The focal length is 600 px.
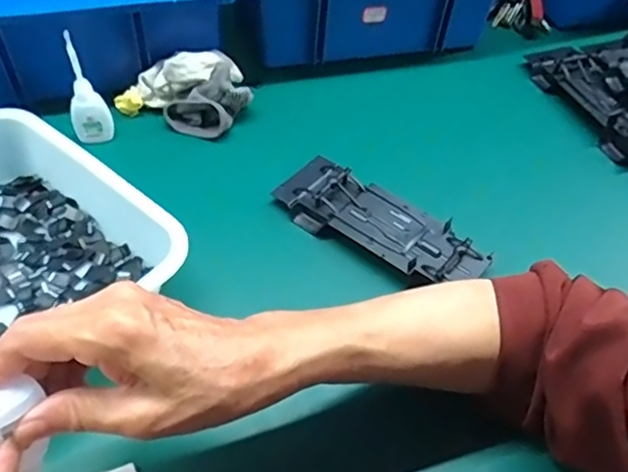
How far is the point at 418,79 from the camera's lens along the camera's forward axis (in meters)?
0.681

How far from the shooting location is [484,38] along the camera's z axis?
2.432ft

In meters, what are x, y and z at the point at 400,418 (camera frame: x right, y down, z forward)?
(0.061, 0.129, 0.423)

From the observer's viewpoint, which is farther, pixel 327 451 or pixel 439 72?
pixel 439 72

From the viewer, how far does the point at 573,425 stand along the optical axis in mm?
365

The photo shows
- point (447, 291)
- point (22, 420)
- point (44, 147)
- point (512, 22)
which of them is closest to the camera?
point (22, 420)

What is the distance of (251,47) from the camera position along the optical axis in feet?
2.239

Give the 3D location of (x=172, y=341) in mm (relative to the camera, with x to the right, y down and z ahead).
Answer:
(-70, 52, 295)

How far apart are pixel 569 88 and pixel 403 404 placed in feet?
1.447

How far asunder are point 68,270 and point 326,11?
36.6cm

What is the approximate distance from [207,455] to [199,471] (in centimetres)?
1.1

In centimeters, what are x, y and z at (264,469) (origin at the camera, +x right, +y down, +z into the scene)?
(-3.3, 15.7, 40.3)

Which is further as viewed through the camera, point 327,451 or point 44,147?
point 44,147

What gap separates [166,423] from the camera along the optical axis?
0.294 metres

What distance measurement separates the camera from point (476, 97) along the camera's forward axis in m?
0.700

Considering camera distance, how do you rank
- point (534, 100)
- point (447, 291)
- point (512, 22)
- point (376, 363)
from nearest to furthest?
point (376, 363) < point (447, 291) < point (534, 100) < point (512, 22)

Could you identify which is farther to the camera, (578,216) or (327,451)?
(578,216)

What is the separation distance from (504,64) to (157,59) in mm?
400

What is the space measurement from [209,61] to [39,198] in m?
0.212

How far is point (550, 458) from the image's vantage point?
1.347 ft

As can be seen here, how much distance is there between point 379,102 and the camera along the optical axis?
0.682 meters

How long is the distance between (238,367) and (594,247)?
440mm

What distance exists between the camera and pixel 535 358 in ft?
1.257
